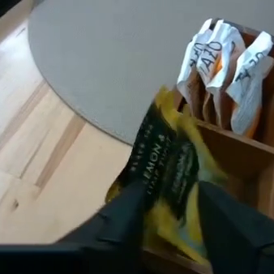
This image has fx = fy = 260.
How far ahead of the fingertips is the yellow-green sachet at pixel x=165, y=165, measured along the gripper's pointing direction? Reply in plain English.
The yellow-green sachet at pixel x=165, y=165 is 1.3 cm ahead.
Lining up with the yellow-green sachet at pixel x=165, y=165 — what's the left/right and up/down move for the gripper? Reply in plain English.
Roughly 0.4 cm to the left and 0.7 cm up.
